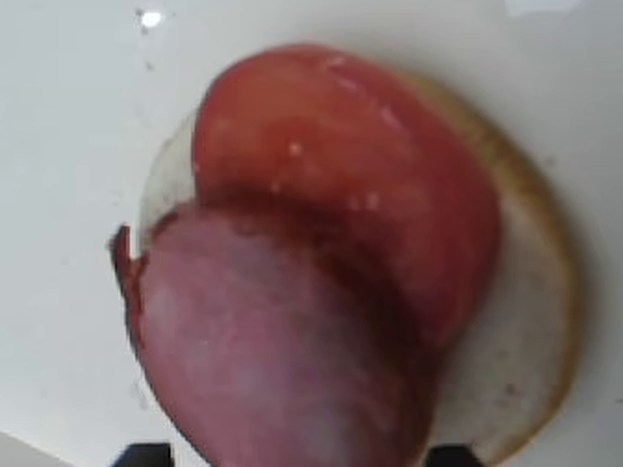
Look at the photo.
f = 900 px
estimated depth of the surface at (349, 141) - 137 mm.
nearer of the surface at (180, 88) and the surface at (397, 382) - The surface at (397, 382).
the surface at (612, 54) depth (from camera) - 140 mm.
the surface at (130, 28) vs the surface at (214, 228) nearer - The surface at (214, 228).
the surface at (256, 162) range from camera - 148 mm.
the surface at (180, 88) to the surface at (130, 28) dist - 15 mm.
Distance (the surface at (349, 141), the surface at (214, 228)) - 27 mm.
